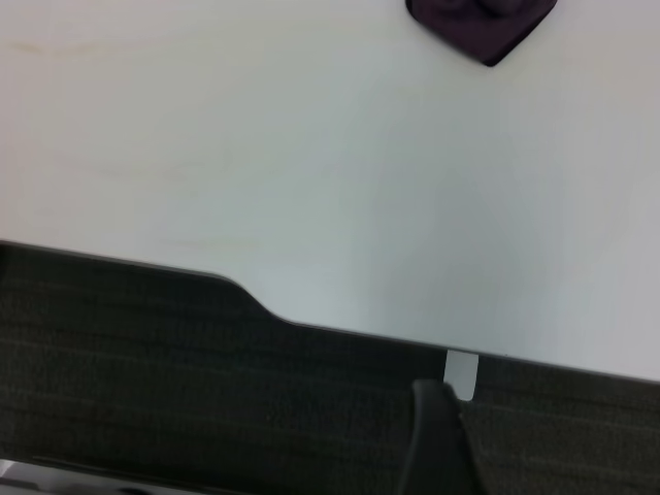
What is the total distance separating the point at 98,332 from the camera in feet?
4.388

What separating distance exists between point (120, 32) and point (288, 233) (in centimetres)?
21.8

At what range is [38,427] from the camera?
1301mm

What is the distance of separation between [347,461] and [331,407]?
10.8 centimetres

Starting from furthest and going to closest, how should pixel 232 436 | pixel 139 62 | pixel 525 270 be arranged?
pixel 232 436 → pixel 139 62 → pixel 525 270

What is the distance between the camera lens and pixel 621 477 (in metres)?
1.260

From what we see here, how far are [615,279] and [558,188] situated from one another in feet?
0.255

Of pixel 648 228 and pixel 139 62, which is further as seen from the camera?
pixel 139 62

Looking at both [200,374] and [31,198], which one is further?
[200,374]

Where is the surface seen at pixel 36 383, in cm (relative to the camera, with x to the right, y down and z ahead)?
(-60.1, 27.2, 132.2)

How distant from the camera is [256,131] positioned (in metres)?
0.489

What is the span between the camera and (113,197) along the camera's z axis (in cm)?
48.0

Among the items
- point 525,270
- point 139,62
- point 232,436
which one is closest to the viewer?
point 525,270

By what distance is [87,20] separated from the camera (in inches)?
20.29

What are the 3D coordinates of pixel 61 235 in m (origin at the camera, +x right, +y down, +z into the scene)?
(-0.198, -0.013, 0.476)

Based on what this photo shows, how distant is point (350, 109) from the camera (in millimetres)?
491

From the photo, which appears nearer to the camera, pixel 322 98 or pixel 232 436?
pixel 322 98

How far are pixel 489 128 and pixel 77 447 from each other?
113.1 centimetres

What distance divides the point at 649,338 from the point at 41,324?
48.47 inches

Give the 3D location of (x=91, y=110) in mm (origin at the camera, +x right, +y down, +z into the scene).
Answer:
(-183, -112, 497)

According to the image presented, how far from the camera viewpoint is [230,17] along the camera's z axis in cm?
51.2

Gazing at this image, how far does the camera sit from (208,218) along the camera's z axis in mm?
474

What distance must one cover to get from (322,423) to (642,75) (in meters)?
0.955
